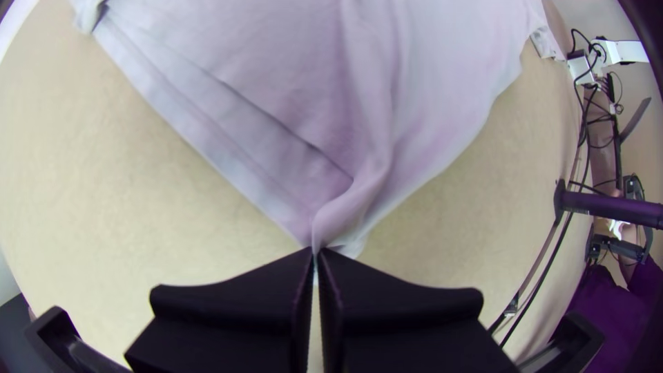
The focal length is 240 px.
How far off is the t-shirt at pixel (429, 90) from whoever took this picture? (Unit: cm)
14.6 centimeters
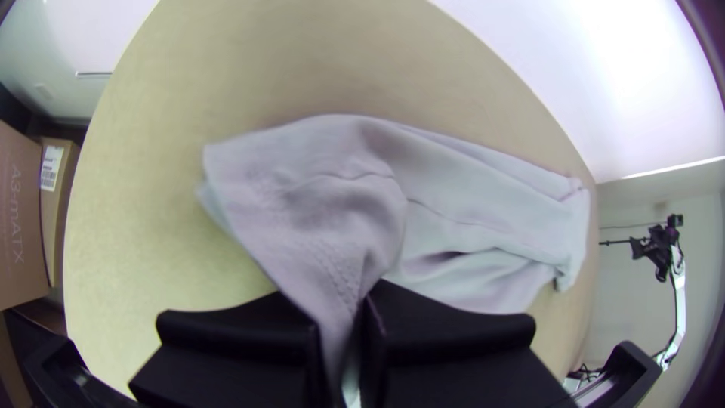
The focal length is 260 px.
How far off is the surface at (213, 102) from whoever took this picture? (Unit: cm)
12.2 centimeters
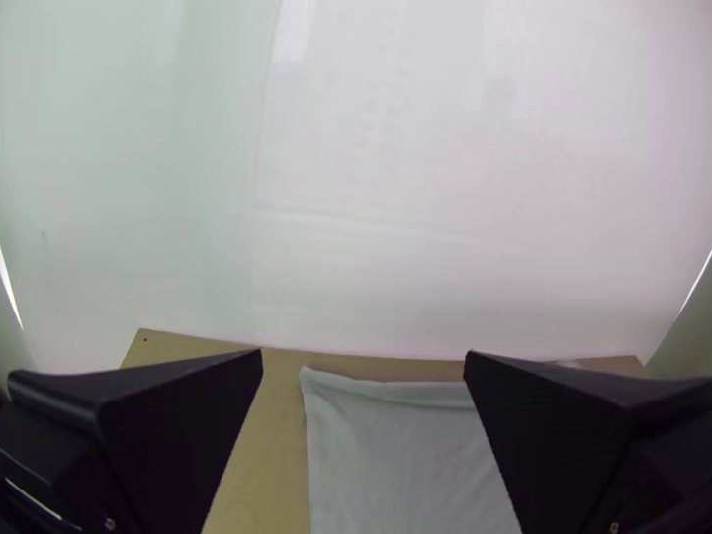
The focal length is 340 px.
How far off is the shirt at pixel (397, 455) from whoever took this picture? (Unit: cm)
43.0 centimeters
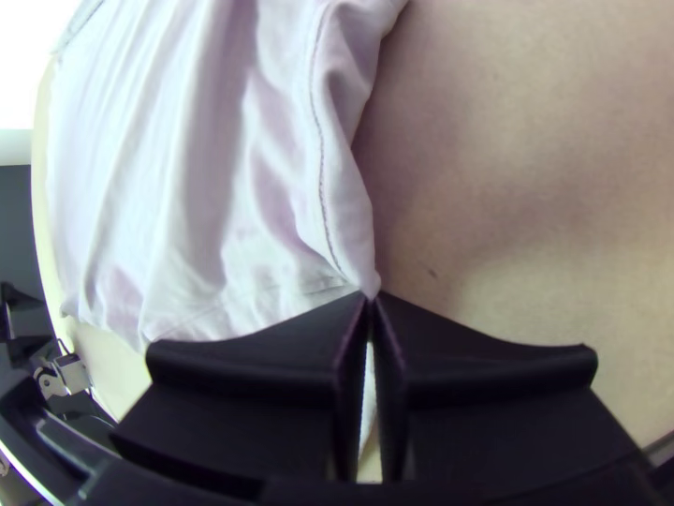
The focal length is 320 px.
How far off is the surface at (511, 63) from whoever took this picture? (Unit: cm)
9.3 centimeters
